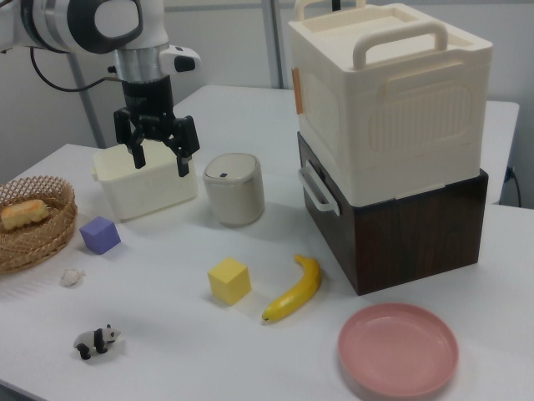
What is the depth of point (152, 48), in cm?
74.2
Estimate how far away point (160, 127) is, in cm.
81.7
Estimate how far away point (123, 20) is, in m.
0.671
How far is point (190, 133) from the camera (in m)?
0.812
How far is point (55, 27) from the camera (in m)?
0.650
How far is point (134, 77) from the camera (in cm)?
75.4
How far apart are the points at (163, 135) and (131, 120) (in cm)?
6.8
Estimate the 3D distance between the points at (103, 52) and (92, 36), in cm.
3.4
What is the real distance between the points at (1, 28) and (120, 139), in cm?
25.5
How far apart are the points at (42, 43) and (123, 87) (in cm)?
12.9
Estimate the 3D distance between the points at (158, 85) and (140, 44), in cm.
6.8
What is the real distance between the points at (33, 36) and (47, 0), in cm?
6.4
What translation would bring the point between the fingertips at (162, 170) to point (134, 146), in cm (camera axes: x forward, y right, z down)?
-1.2, -4.5, -4.1
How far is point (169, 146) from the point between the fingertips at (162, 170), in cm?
7.0
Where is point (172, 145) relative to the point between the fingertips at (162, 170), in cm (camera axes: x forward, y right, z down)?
-5.5, 2.8, -3.7
